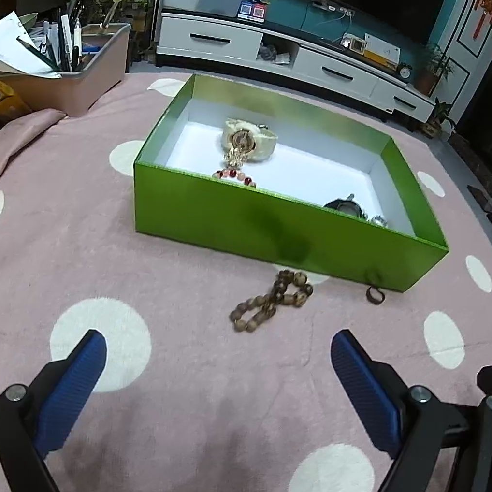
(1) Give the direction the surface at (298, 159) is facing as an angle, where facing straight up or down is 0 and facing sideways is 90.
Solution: Around 2 deg
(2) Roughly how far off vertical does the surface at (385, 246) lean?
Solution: Around 0 deg
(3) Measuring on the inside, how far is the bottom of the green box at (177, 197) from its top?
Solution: Around 70mm
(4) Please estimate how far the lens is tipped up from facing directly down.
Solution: Around 41 deg
